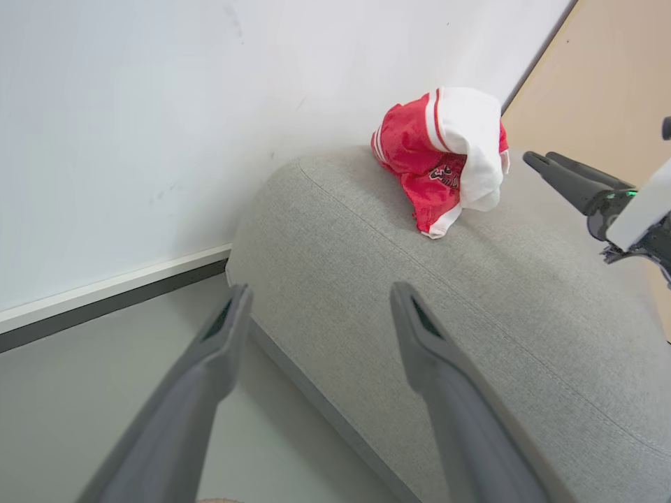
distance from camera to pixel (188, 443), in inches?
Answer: approx. 2.5 in
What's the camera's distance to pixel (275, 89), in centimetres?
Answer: approx. 50.2 cm
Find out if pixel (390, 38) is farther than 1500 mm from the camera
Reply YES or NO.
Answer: NO
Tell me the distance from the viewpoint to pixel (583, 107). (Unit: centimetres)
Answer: approx. 119.4 cm
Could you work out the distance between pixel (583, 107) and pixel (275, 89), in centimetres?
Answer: approx. 117.8 cm
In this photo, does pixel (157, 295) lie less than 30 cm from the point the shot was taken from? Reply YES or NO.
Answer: NO
